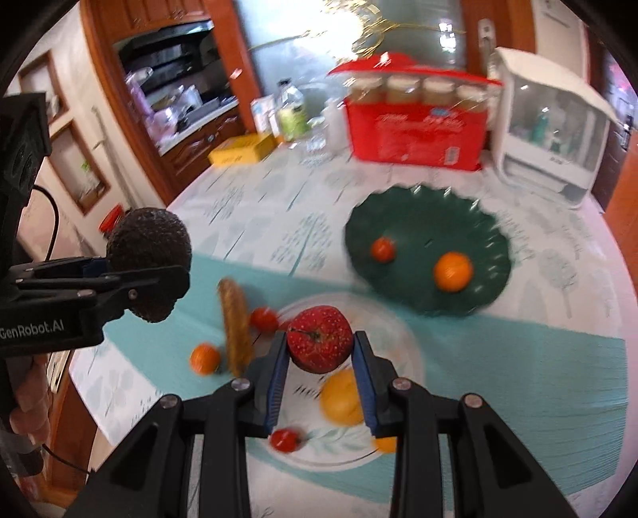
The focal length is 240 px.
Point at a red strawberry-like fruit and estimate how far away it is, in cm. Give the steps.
Pixel: (319, 339)
Edge pixels: (308, 308), (331, 371)
Size in the image = √((331 - 308)² + (371 - 308)²) = 67 px
True size ≈ 3.1 cm
Distance from the camera = focal length × true size / size in the image = 240 × 3.1 / 67 = 11.1 cm
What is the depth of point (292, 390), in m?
0.237
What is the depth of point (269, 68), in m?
0.523
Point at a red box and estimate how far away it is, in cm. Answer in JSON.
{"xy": [414, 132], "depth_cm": 38.3}
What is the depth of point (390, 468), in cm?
17.0
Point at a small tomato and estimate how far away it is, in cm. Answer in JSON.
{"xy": [263, 318], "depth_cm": 26.7}
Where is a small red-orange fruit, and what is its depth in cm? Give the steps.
Pixel: (382, 248)
Edge pixels: (383, 236), (383, 263)
Size in the image = 263 - 236 = 27 px
True size ≈ 3.4 cm
Distance from the camera = focal length × true size / size in the image = 240 × 3.4 / 27 = 30.2 cm
